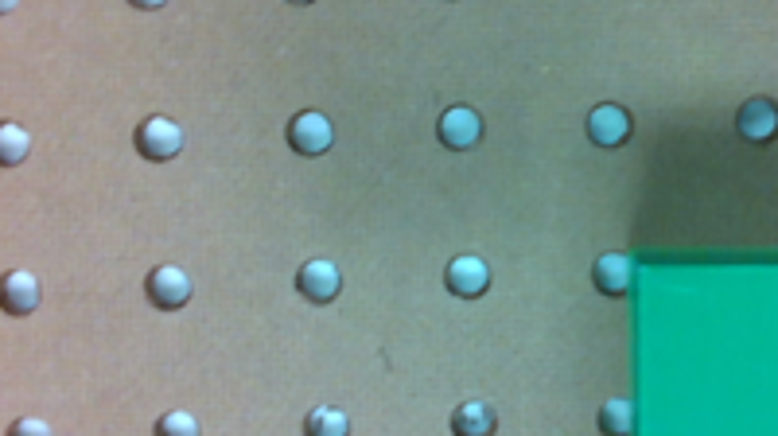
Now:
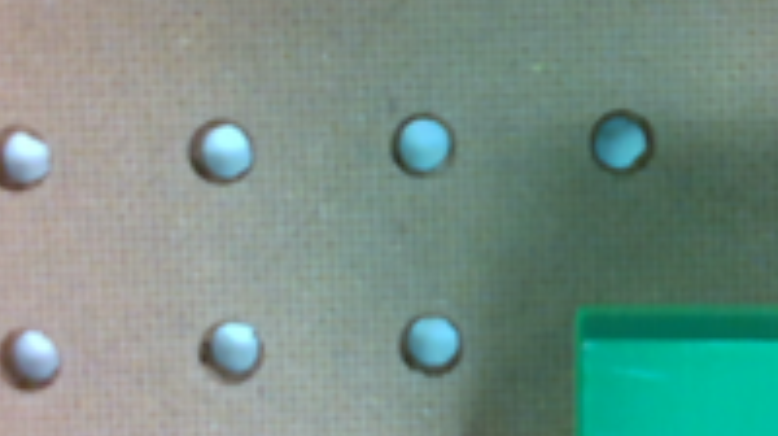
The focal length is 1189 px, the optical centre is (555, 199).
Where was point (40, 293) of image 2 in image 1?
[176, 239]
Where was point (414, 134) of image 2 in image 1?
[453, 119]
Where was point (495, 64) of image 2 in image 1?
[514, 67]
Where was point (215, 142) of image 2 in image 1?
[305, 125]
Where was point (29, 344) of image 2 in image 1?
[167, 276]
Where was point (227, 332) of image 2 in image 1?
[315, 267]
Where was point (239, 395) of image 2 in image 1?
[324, 314]
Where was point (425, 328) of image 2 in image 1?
[463, 264]
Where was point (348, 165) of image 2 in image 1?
[404, 143]
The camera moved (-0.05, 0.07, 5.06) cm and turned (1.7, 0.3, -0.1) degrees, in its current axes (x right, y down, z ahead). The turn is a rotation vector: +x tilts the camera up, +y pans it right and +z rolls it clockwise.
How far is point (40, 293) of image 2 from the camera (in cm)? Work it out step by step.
Same point in image 1: (176, 239)
Lens distortion: small
Without the rotation = (176, 239) rotated by (-1.7, -0.3, 0.1) degrees = (168, 274)
Parallax in x = 168 - 40 = 128 px
Pixels from centre = 168 - 555 = -387 px
Depth = (focal length * move right - pixels from centre * move ahead) / parallax = (1189 * (-0.05) - (-387) * 5.06) / 128 = (-59.45 - (-1958.22)) / 128 = 1898.77 / 128 = 14.8 cm
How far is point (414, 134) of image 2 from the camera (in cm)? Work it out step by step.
Same point in image 1: (453, 119)
Lens distortion: small
Without the rotation = (453, 119) rotated by (-1.7, -0.3, 0.1) degrees = (447, 154)
Parallax in x = 447 - 414 = 33 px
Pixels from centre = 447 - 555 = -108 px
Depth = (focal length * move right - pixels from centre * move ahead) / parallax = (1189 * (-0.05) - (-108) * 5.06) / 33 = (-59.45 - (-546.48)) / 33 = 487.03 / 33 = 14.8 cm
